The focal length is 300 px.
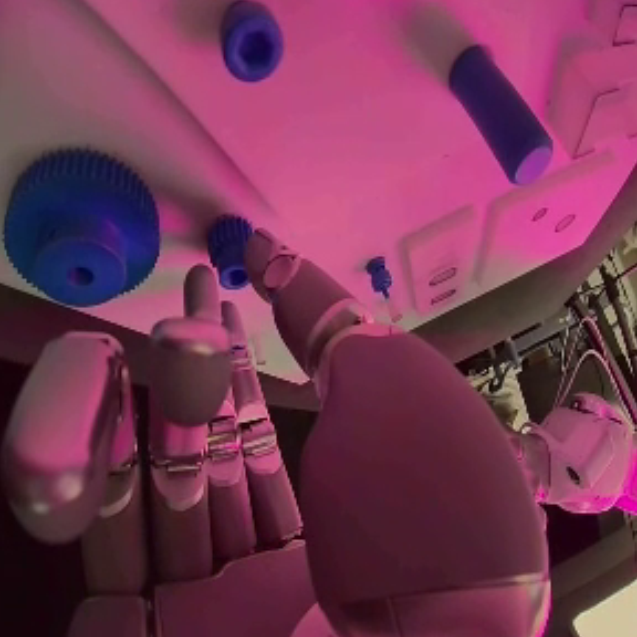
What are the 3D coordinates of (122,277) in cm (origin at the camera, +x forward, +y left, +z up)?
(9.5, 7.0, 1.4)

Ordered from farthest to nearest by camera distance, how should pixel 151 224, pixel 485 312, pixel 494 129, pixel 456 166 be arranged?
pixel 485 312 → pixel 456 166 → pixel 151 224 → pixel 494 129

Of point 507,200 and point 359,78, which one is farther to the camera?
point 507,200

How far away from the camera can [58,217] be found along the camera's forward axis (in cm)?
7.3

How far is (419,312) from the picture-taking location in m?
0.28

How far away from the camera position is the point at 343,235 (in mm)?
162

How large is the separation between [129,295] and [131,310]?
0.01 m

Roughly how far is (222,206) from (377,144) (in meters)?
0.06

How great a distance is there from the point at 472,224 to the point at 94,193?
0.639ft

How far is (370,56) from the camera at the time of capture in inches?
3.01

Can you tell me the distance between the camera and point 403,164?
11.5 cm

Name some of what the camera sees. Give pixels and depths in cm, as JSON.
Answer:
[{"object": "blue gear", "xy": [82, 226], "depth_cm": 7.8}]

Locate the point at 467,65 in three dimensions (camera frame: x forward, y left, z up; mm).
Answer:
(78, -47, 65)

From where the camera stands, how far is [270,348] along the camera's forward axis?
0.805ft

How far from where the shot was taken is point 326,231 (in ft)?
0.50

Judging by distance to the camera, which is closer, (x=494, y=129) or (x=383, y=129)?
(x=494, y=129)

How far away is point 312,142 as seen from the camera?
0.10 meters
